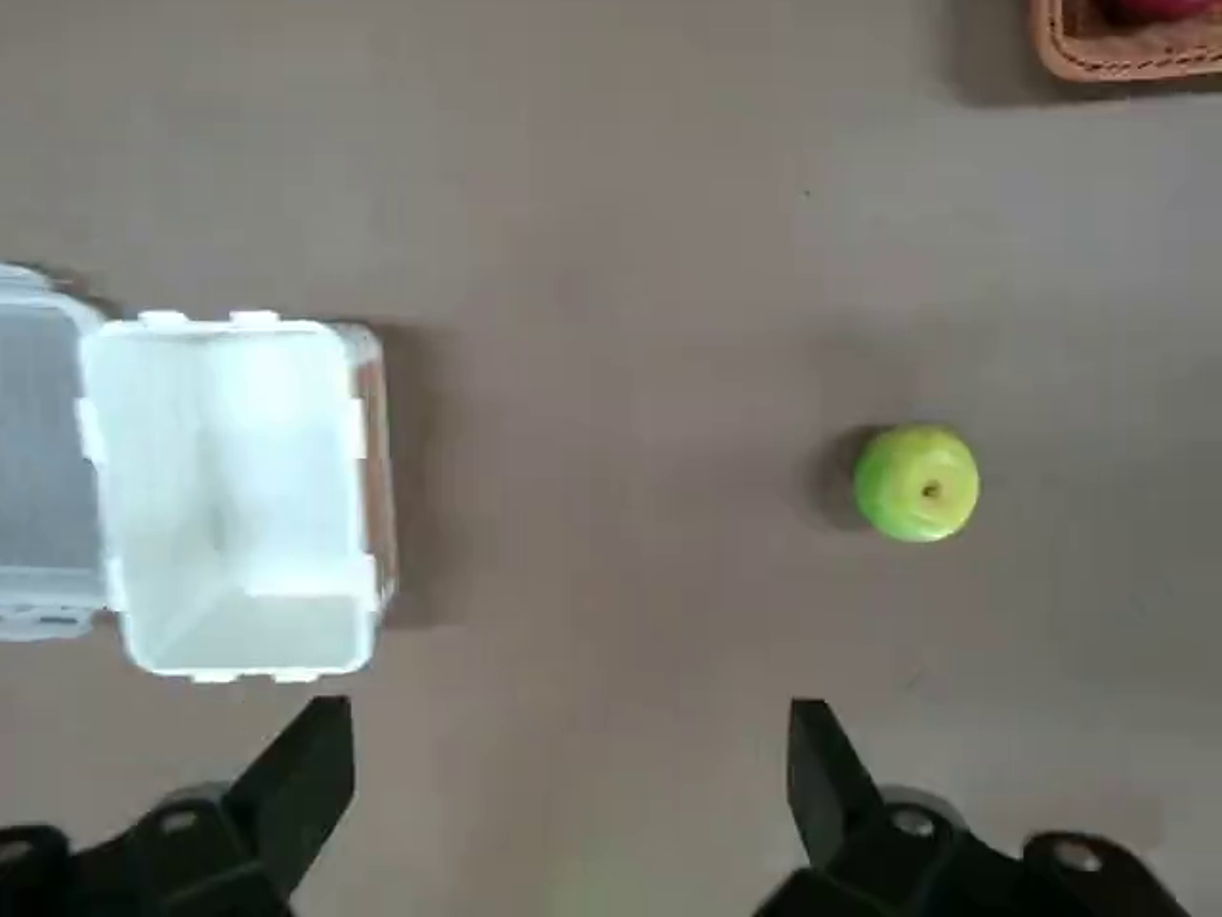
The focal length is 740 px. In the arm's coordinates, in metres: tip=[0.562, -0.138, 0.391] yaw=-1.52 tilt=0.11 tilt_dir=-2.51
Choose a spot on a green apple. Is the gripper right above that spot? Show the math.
Green apple: pixel (913, 476)
Going straight down, the gripper lands at: (579, 422)
Gap right in the picture: about 0.224 m
Gap up in the picture: about -0.030 m
Picture right, in the arm's axes = (cos(yaw), sin(yaw)) = (cos(-1.52), sin(-1.52)) = (0.051, -0.999)
Picture up, in the arm's axes = (-sin(yaw), cos(yaw)) = (0.999, 0.051)
Move = gap right * picture right + gap up * picture up = 0.224 * (0.051, -0.999) + (-0.030) * (0.999, 0.051) = (-0.019, -0.225) m
New position = tip + move = (0.562, -0.138) + (-0.019, -0.225) = (0.543, -0.363) m
Distance to move = sqrt((-0.019)^2 + (-0.225)^2) = 0.226 m
Lined up (within 0.02 m)? 0.226 >= 0.02, so no
